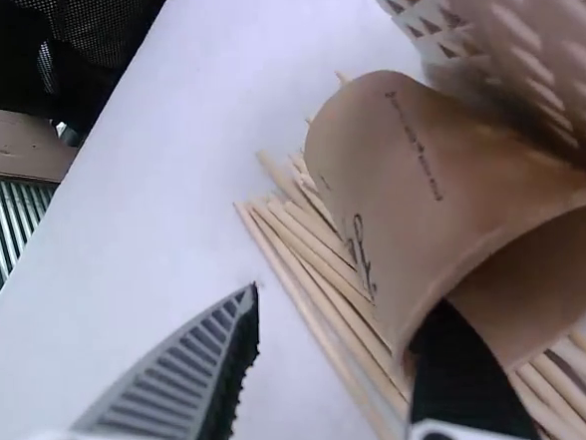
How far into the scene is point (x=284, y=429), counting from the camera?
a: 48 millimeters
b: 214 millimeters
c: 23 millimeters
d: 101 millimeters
b
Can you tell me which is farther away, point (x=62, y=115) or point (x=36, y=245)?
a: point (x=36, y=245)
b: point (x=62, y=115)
b
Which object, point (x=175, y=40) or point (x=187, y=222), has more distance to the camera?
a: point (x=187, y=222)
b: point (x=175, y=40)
b
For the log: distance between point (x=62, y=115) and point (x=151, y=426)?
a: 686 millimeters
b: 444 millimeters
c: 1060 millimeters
a
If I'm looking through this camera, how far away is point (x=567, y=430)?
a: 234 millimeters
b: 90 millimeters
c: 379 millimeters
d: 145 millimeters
d
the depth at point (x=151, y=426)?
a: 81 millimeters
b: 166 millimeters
a
